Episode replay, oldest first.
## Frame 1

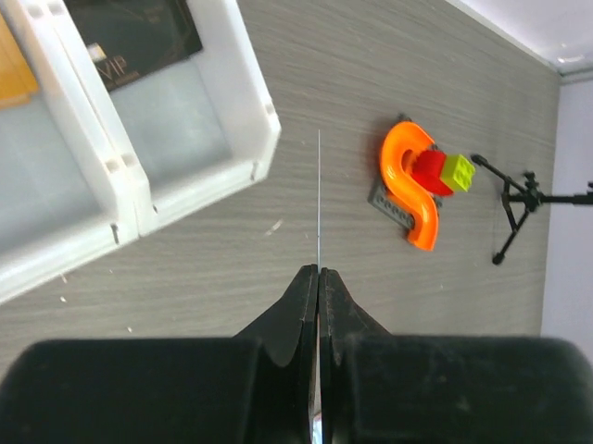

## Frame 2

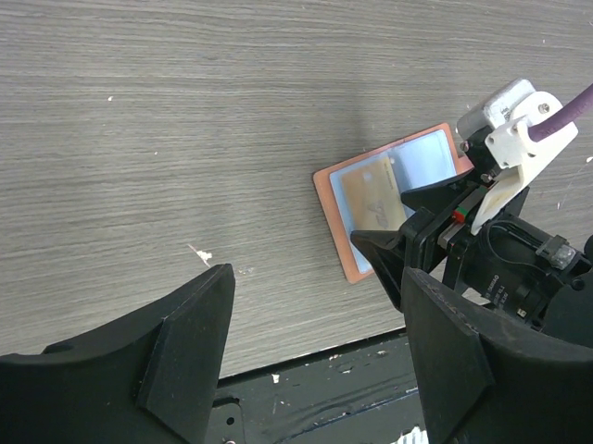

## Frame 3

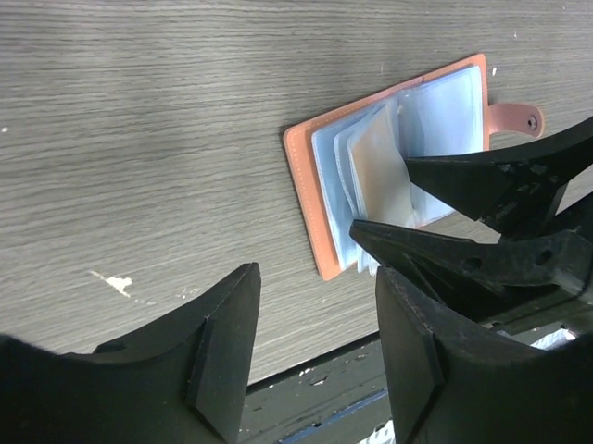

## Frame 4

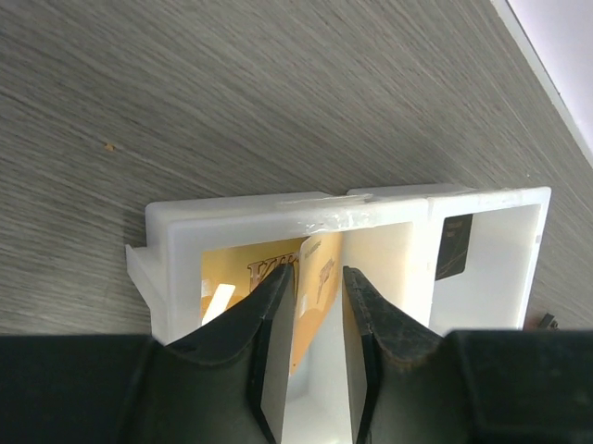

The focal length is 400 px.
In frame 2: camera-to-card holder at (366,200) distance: 357 millimetres.
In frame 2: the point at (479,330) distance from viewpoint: 80 millimetres.
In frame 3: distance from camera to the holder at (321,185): 232 millimetres.
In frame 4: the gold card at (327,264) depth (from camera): 211 millimetres.
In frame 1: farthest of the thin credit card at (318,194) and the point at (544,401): The thin credit card at (318,194).
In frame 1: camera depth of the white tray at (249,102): 318 millimetres.
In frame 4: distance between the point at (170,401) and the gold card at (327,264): 174 millimetres.
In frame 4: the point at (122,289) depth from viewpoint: 200 millimetres.
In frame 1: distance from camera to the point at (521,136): 708 millimetres.
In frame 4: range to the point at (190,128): 198 millimetres.
